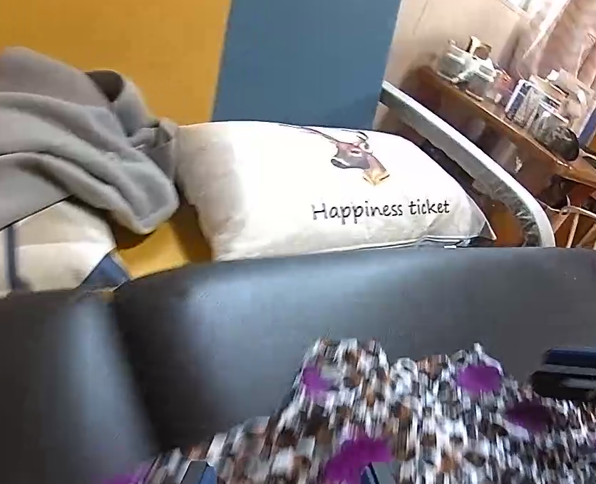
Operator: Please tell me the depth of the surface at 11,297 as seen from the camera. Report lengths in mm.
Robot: Approximately 214 mm
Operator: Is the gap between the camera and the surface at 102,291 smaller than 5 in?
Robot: Nope
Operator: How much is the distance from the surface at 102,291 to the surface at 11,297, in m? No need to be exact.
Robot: Approximately 0.06 m
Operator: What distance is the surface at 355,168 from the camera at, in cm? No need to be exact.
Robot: Approximately 64 cm
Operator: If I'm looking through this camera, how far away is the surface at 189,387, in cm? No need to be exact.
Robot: Approximately 20 cm
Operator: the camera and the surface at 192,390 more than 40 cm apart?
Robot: Nope
